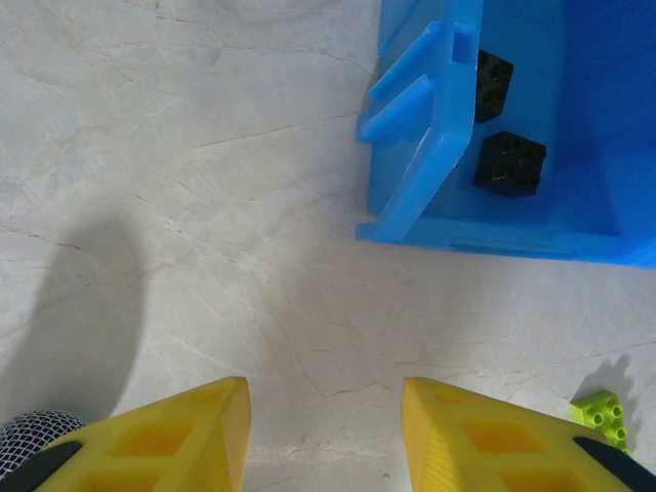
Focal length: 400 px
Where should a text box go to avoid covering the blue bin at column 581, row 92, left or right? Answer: left
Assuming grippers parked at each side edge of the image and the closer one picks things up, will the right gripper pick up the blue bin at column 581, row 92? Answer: yes
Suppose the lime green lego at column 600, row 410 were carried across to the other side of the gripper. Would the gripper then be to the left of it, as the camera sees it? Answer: no
